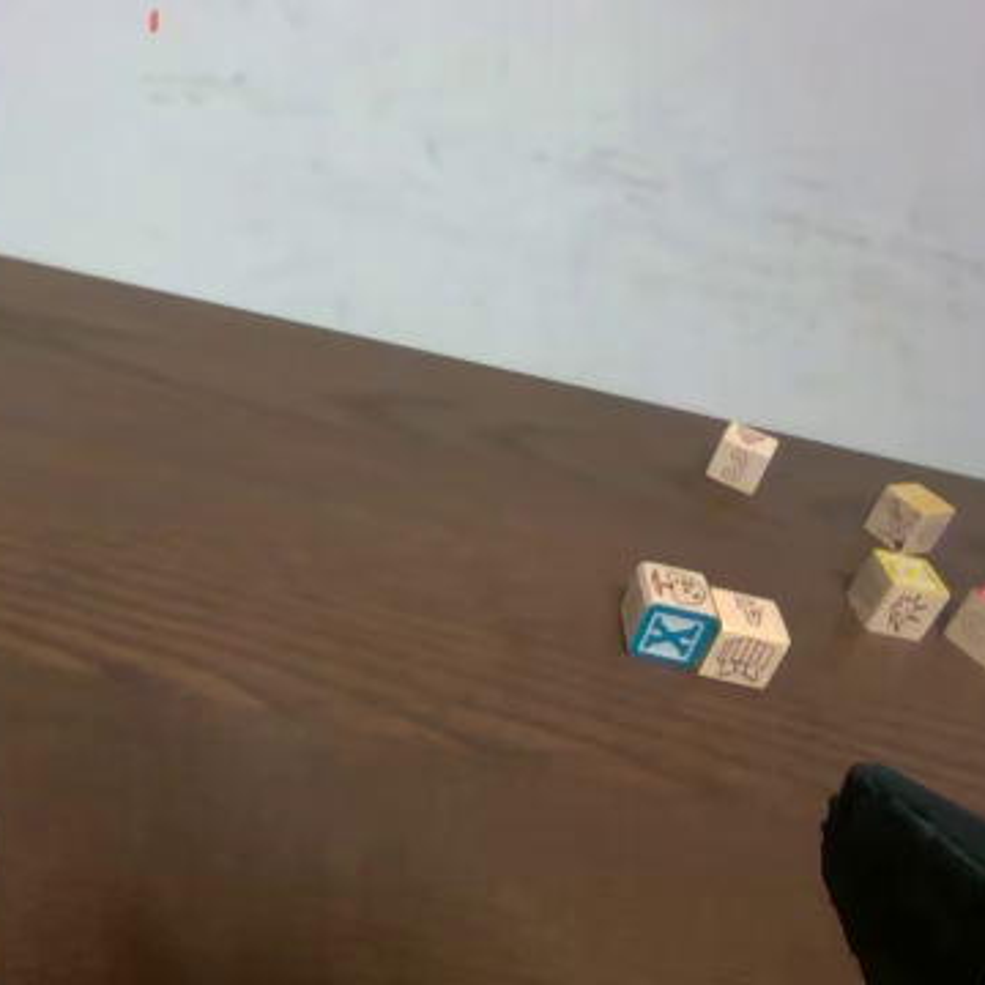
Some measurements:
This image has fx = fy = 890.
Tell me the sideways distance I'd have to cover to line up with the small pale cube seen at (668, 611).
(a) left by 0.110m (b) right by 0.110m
b
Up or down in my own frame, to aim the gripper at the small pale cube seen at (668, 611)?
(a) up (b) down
b
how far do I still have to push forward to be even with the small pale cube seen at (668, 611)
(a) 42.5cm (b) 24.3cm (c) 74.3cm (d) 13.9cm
b
